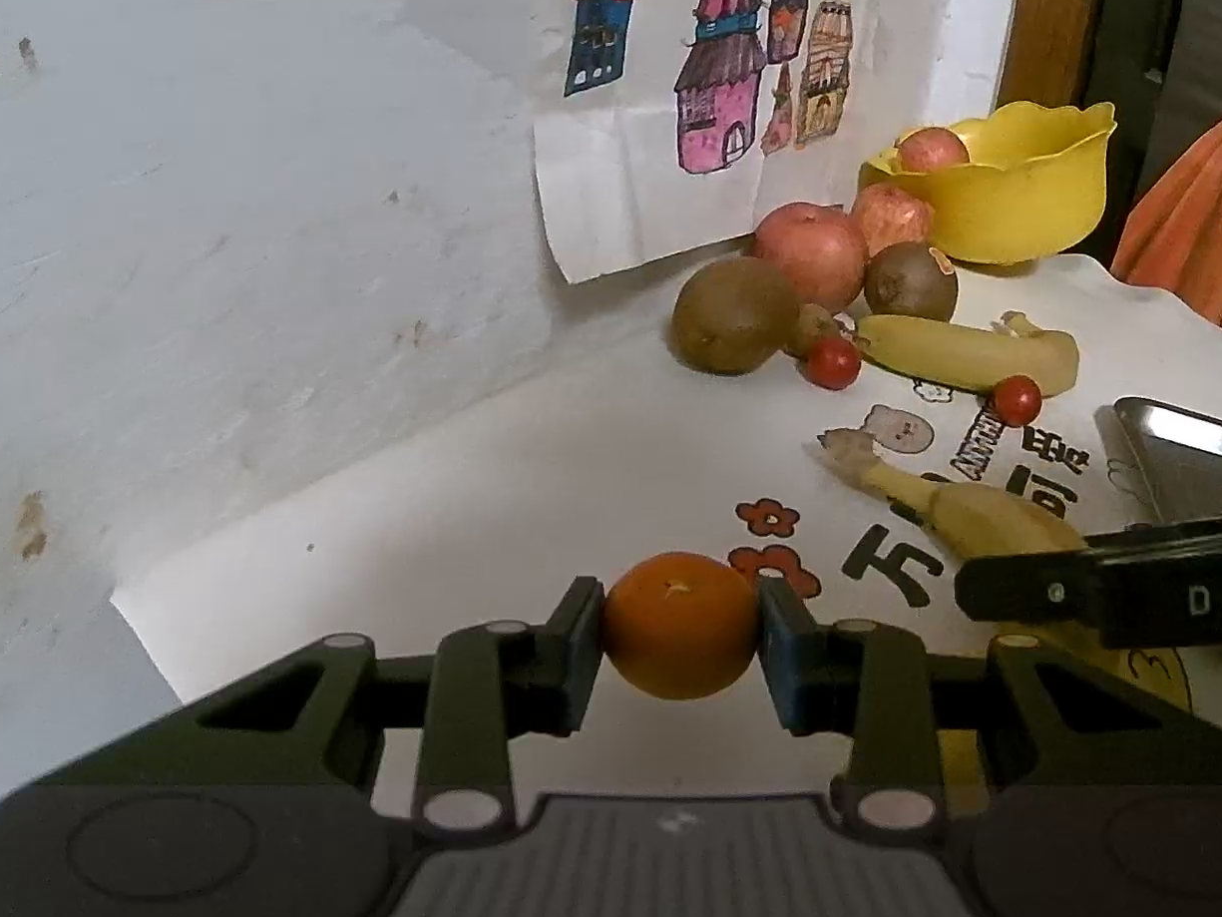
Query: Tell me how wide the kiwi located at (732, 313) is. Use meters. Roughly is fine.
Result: ~0.06 m
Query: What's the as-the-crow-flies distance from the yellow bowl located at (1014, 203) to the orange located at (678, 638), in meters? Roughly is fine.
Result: ~0.48 m
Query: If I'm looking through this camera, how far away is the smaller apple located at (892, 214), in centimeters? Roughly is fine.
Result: ~50 cm
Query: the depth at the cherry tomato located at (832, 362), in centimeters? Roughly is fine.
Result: ~34 cm
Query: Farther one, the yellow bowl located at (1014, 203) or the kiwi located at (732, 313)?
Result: the yellow bowl
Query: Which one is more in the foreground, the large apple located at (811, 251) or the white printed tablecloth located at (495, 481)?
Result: the white printed tablecloth
